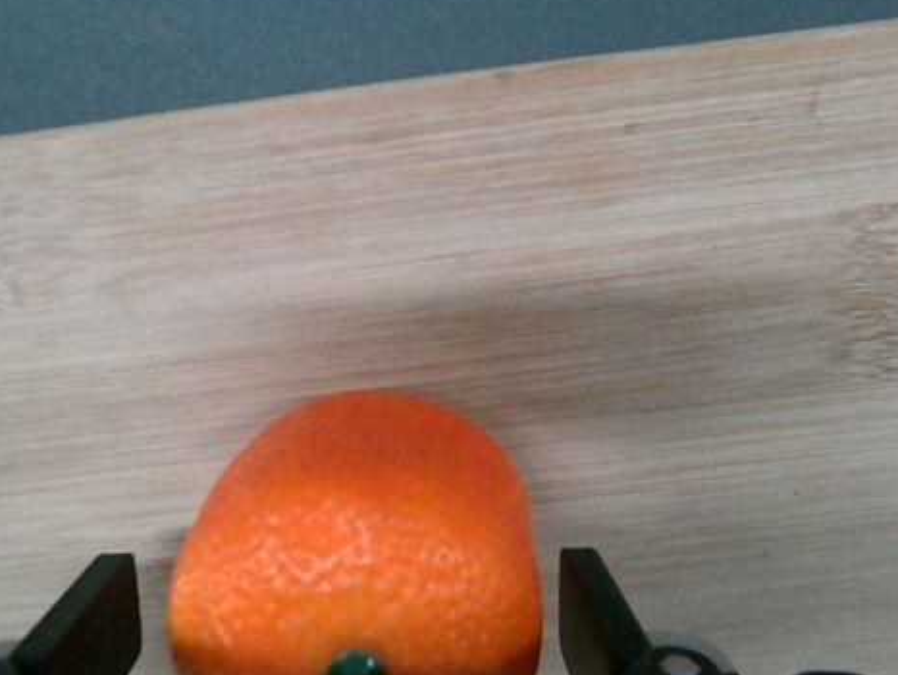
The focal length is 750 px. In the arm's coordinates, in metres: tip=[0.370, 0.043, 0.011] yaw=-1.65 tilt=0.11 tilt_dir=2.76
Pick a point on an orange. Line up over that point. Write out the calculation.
Orange: at (357, 571)
Where the gripper would land: (354, 587)
Gap right in the picture ≈ 0.006 m
Gap up in the picture ≈ 0.035 m
Picture right, in the arm's axes = (cos(yaw), sin(yaw)) = (cos(-1.65), sin(-1.65)) = (-0.079, -0.997)
Picture up, in the arm's axes = (-sin(yaw), cos(yaw)) = (0.997, -0.079)
Move = gap right × picture right + gap up × picture up = 0.006 × (-0.079, -0.997) + 0.035 × (0.997, -0.079) = (0.034, -0.009) m
Target = tip + move = (0.370, 0.043) + (0.034, -0.009) = (0.404, 0.034) m
Length of the move = √(0.034² + (-0.009)²) = 0.035 m
Already lined up (within 0.02 m)? 0.035 ≥ 0.02, so no
